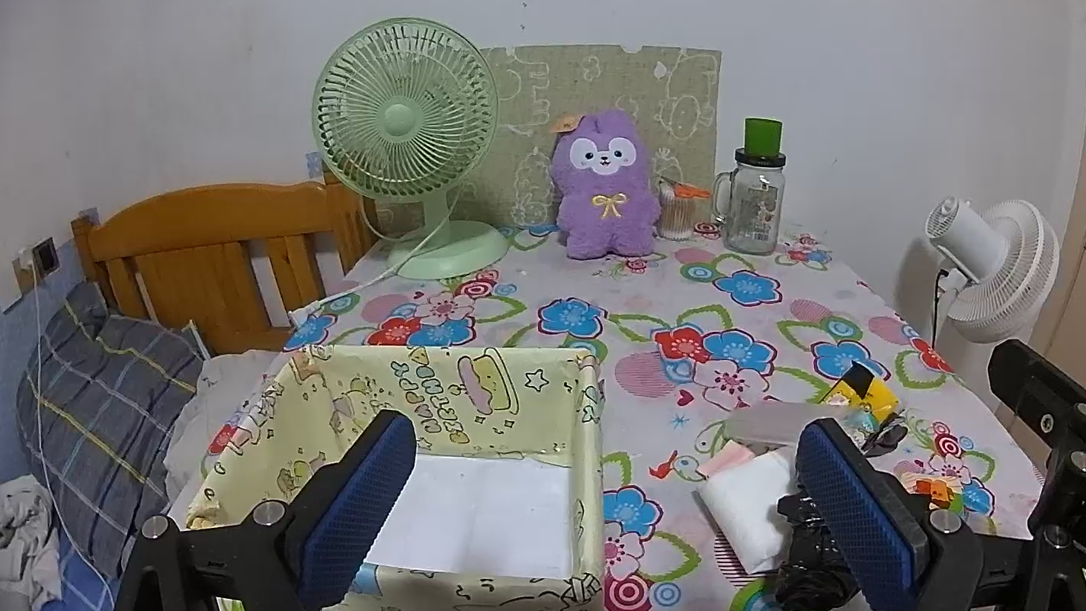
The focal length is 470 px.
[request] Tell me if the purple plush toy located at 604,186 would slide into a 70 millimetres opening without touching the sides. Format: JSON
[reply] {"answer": false}
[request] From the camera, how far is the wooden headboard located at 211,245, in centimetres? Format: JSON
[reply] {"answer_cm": 66.8}
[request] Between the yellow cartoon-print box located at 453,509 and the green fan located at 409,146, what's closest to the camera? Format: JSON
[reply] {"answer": "yellow cartoon-print box"}
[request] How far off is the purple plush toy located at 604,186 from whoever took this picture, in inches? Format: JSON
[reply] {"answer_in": 24.1}
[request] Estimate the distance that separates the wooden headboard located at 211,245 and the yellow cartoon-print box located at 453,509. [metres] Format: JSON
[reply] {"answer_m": 0.804}
